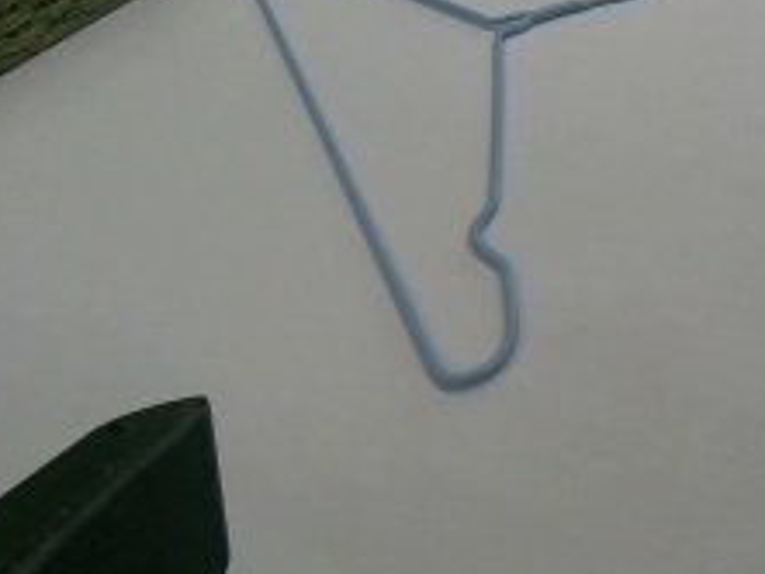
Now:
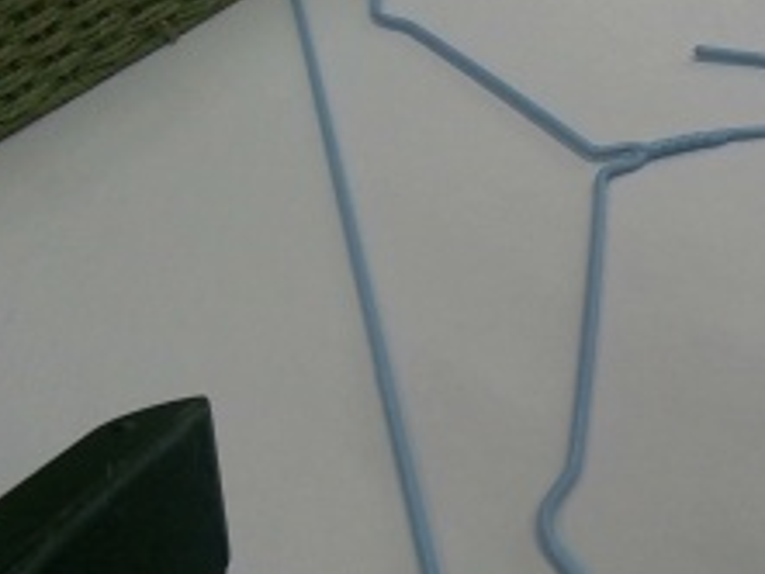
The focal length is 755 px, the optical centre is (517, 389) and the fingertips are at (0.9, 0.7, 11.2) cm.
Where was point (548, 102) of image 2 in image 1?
out of view
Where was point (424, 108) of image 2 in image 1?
[352, 12]
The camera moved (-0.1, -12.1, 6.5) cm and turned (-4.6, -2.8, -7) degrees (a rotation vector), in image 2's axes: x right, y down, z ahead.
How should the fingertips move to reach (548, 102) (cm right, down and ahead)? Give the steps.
In image 1: out of view, so can't triangulate
Estimated depth ≈ 32.0 cm
Right of the camera = (x - centre x) · depth / focal length = (548 - 517) · 32.0 / 755 = 1.3 cm
Down from the camera = (y - centre y) · depth / focal length = (102 - 389) · 32.0 / 755 = -12.2 cm
From the fingertips = (right, down, depth) - fingertips = (1.3, -12.2, 32.0) - (0.9, 0.7, 11.2) = (0.4, -12.9, 20.8) cm
Between the fingers? no
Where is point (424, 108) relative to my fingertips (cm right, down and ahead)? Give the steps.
In image 1: (352, 12)
Lens distortion: small
With the camera's turn undone = (352, 12) rotated by (4.6, 2.8, 7) degrees = (436, -79)
Disparity in y = -79 - 108 = -187 px
Pixels from centre = -79 - 389 = -468 px
Depth = (focal length · move down - pixels from centre · move ahead) / disparity = (755 · (-12.1) - (-468) · 6.5) / (-187) = (-9135.5 - (-3042)) / (-187) = -6093.5 / (-187) = 32.6 cm
Right of the camera = (x - centre x) · depth / focal length = (424 - 517) · 32.6 / 755 = -4.0 cm
Down from the camera = (y - centre y) · depth / focal length = (108 - 389) · 32.6 / 755 = -12.1 cm
From the fingertips = (right, down, depth) - fingertips = (-4.0, -12.1, 32.6) - (0.9, 0.7, 11.2) = (-4.9, -12.8, 21.4) cm
Between the fingers? no
